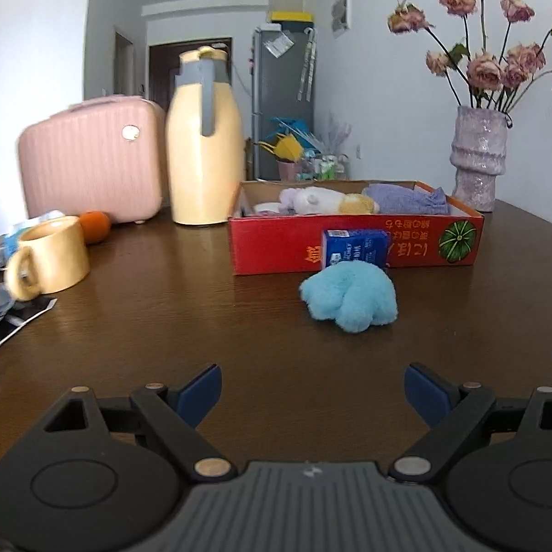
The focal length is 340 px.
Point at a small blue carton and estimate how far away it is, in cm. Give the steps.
Location: (356, 249)
Endpoints: (323, 248), (389, 248)
Apparent size = 389 - 323 = 66 px
Actual size ≈ 7.4 cm
Distance = focal length × actual size / apparent size = 340 × 7.4 / 66 = 38.1 cm
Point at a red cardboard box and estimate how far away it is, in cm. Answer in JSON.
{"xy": [408, 248], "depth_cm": 40.2}
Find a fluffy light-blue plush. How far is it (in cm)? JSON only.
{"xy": [351, 300], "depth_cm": 29.3}
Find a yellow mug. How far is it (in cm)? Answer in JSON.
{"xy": [49, 264], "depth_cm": 32.4}
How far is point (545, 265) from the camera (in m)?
0.45
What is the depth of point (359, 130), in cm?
190.4
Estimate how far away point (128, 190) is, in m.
0.53
